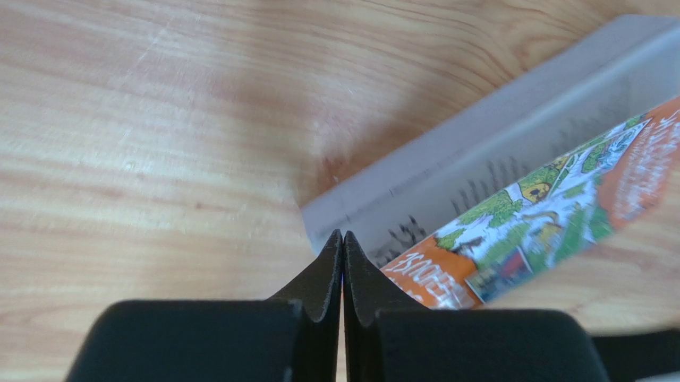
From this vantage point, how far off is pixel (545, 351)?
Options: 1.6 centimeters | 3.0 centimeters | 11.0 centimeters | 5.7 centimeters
3.0 centimeters
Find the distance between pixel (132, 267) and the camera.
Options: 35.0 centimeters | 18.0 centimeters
18.0 centimeters
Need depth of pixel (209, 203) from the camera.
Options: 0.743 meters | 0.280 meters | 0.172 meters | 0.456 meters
0.172 meters
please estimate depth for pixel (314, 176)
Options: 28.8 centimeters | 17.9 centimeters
17.9 centimeters
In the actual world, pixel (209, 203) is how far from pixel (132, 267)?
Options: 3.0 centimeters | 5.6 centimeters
5.6 centimeters
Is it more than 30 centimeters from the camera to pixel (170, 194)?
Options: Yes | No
No
